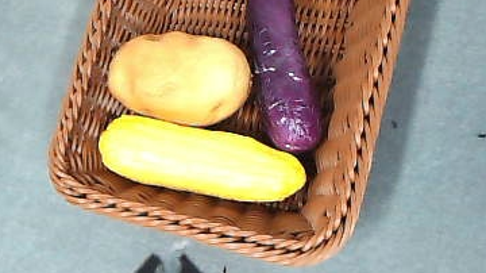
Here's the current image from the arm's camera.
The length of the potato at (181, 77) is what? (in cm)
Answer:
9.0 centimeters
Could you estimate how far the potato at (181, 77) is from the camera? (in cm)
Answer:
36.7 centimeters
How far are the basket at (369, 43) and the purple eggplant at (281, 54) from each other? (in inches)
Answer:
2.0 inches
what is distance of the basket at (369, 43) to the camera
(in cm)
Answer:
36.6 centimeters
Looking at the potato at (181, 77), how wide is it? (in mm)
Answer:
55 millimeters
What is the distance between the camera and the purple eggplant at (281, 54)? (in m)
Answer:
0.373 meters
